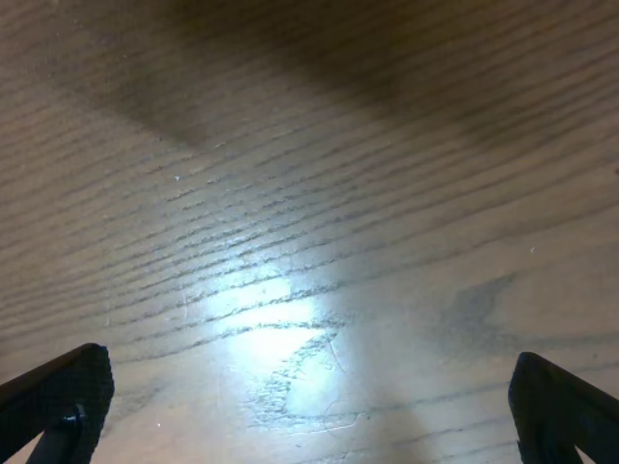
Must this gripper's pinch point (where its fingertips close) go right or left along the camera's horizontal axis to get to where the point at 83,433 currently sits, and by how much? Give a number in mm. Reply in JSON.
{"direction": "left", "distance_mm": 45}

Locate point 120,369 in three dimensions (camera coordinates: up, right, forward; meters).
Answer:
(-0.060, -0.083, 0.182)

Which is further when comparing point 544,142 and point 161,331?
point 161,331

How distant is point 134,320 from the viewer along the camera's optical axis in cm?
17.4

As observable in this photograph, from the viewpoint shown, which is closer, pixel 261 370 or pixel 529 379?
pixel 529 379

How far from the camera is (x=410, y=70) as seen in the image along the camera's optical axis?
0.143 meters

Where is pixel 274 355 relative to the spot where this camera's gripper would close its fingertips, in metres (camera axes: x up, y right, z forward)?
(-0.019, -0.014, 0.086)

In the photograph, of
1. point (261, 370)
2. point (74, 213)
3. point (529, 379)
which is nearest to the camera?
point (529, 379)

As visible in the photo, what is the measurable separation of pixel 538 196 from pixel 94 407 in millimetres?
159

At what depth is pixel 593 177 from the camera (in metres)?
0.157

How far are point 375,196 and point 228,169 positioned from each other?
2.19 inches

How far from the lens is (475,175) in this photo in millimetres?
156

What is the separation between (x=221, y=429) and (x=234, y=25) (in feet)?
0.562

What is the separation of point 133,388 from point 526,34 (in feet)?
0.686

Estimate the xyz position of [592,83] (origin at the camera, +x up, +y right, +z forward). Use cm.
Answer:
(5.2, 9.9, 14.5)

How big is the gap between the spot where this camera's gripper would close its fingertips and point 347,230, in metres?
0.078

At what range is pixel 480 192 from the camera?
15.8cm

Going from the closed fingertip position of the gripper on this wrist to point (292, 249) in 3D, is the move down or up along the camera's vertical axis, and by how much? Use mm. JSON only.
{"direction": "up", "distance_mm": 28}

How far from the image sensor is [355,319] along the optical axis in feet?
0.576

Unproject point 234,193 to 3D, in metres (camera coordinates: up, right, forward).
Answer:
(0.014, -0.028, 0.157)

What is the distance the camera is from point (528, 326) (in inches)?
7.02

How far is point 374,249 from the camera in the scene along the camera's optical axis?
165mm

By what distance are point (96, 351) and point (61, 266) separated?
0.092 m

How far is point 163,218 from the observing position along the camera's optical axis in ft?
0.523

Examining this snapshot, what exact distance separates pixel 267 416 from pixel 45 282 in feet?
0.366

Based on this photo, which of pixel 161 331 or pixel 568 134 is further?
pixel 161 331

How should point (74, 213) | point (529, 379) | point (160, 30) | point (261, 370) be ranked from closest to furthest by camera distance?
point (529, 379) < point (160, 30) < point (74, 213) < point (261, 370)
